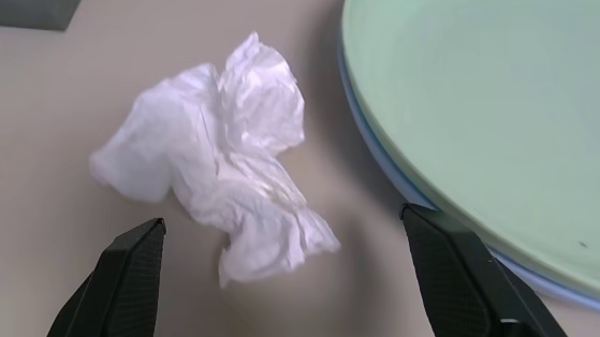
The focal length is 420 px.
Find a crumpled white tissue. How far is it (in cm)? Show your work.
Location: (219, 159)
Endpoints: (168, 78), (272, 275)
Size in the image = √((272 - 168)² + (275 - 78)²) = 223 px
Physical size ≈ 7.7 cm
Distance from the camera = focal length · physical size / size in the image = 420 · 7.7 / 223 = 14.5 cm
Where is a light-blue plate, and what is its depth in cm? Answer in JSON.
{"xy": [545, 282], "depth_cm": 12.8}
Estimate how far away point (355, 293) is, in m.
0.140
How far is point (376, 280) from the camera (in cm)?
14.2
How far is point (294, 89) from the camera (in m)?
0.149
